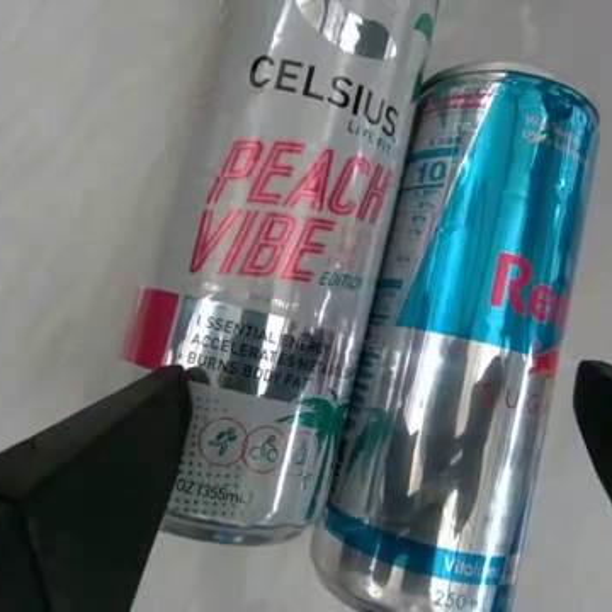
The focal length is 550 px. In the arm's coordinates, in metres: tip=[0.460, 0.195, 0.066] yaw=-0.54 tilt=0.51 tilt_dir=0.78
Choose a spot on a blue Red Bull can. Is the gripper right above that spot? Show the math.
Blue Red Bull can: at (466, 340)
Where the gripper would land: (368, 400)
Gap right in the image ≈ 0.019 m
Gap up in the image ≈ 0.013 m
Image right, in the arm's axes = (cos(yaw), sin(yaw)) = (cos(-0.54), sin(-0.54)) = (0.858, -0.514)
Image up, in the arm's axes = (-sin(yaw), cos(yaw)) = (0.514, 0.858)
Move = gap right × image right + gap up × image up = 0.019 × (0.858, -0.514) + 0.013 × (0.514, 0.858) = (0.023, 0.001) m
Target = tip + move = (0.460, 0.195) + (0.023, 0.001) = (0.483, 0.196) m
Length of the move = √(0.023² + 0.001²) = 0.023 m
Lined up (within 0.02 m)? 0.023 ≥ 0.02, so no
